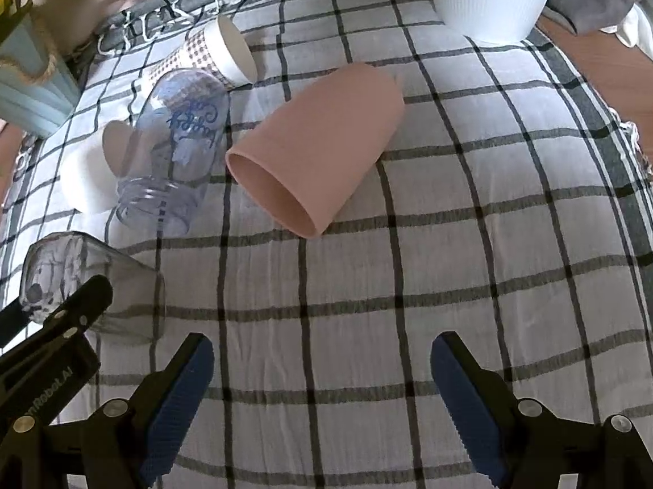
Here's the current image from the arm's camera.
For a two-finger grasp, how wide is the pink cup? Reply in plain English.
The pink cup measures 62 mm across.
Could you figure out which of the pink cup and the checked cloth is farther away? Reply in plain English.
Given the pink cup and the checked cloth, the farther one from the lens is the checked cloth.
